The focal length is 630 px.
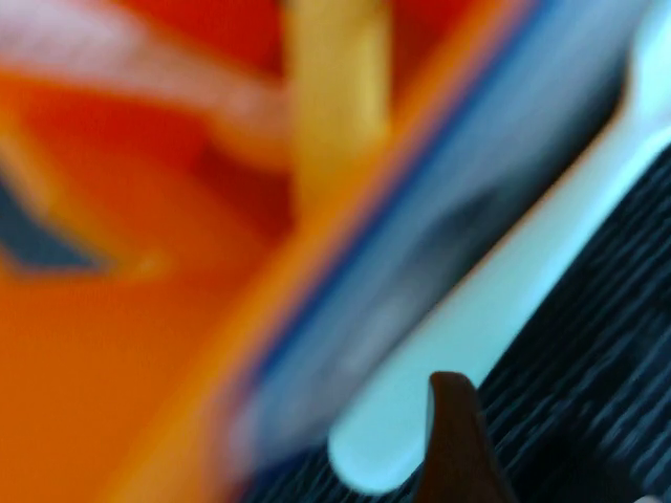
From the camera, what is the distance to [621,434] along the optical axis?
164 millimetres

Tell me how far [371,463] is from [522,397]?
4.4 centimetres

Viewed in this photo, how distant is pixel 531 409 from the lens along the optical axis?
0.17 metres

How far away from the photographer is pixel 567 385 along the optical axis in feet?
0.55

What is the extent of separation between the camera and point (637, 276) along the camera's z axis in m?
0.17

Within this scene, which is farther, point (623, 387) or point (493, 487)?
point (623, 387)

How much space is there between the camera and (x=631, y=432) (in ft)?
0.54

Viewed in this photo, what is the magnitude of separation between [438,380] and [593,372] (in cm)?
8.1

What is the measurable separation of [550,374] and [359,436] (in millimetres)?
53

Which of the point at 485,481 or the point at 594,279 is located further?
the point at 594,279

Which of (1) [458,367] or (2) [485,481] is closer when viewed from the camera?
(2) [485,481]

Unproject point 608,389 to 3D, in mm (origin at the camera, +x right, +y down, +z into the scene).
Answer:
(72, 34, 165)

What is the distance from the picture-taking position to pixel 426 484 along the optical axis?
0.08 metres

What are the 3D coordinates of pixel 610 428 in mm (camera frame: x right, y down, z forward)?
(72, 43, 164)

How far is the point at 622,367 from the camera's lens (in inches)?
6.49

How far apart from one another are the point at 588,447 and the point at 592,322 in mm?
33

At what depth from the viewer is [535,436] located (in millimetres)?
168
